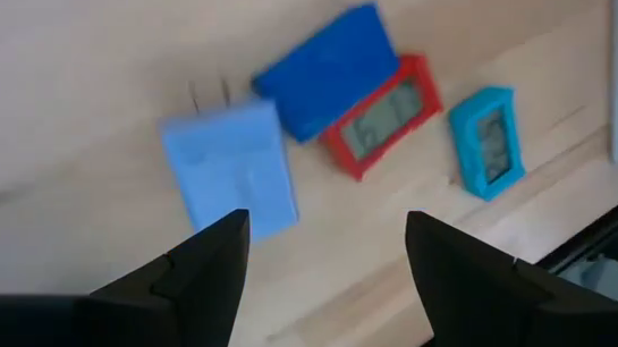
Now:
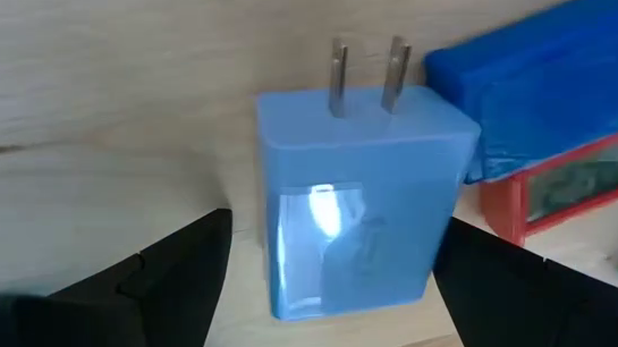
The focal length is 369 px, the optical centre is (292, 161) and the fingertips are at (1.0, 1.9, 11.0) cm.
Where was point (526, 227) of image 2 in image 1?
[359, 164]
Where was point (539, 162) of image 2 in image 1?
[335, 121]
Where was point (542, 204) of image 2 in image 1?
[363, 147]
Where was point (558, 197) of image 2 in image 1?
[370, 141]
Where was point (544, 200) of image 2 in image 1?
[363, 144]
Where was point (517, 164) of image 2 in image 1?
[320, 123]
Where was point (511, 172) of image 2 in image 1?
[319, 128]
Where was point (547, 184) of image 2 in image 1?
[357, 134]
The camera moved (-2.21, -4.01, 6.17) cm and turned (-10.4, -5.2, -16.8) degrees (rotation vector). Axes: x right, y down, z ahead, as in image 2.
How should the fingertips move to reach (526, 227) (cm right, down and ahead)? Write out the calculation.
In image 1: (359, 164)
Lens distortion: small
Corrected for the turn = (359, 164) rotated by (10.4, 5.2, 16.8) degrees = (401, 122)
Shift in x = 401 - 526 = -125 px
Pixels from centre = 401 - 292 = 109 px
Depth = (focal length * move right - pixels from centre * move ahead) / shift = (369 * (-2.21) - 109 * 6.17) / (-125) = (-815.49 - 672.53) / (-125) = -1488.02 / (-125) = 11.9 cm
Right of the camera ≈ 7.7 cm
Down from the camera ≈ 2.2 cm
From the fingertips = (right, down, depth) - fingertips = (7.7, 2.2, 11.9) - (1.0, 1.9, 11.0) = (6.7, 0.3, 0.9) cm
Between the fingers? no
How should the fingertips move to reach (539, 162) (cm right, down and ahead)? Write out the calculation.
In image 1: (335, 121)
Lens distortion: small
Corrected for the turn = (335, 121) rotated by (10.4, 5.2, 16.8) degrees = (391, 71)
Shift in x = 391 - 539 = -148 px
Pixels from centre = 391 - 292 = 99 px
Depth = (focal length * move right - pixels from centre * move ahead) / shift = (369 * (-2.21) - 99 * 6.17) / (-148) = (-815.49 - 610.83) / (-148) = -1426.32 / (-148) = 9.6 cm
Right of the camera = (x - centre x) * depth / focal length = (539 - 292) * 9.6 / 369 = 6.4 cm
Down from the camera = (y - centre y) * depth / focal length = (162 - 161) * 9.6 / 369 = 0.0 cm
From the fingertips = (right, down, depth) - fingertips = (6.4, 0.0, 9.6) - (1.0, 1.9, 11.0) = (5.4, -1.9, -1.4) cm
Between the fingers? no
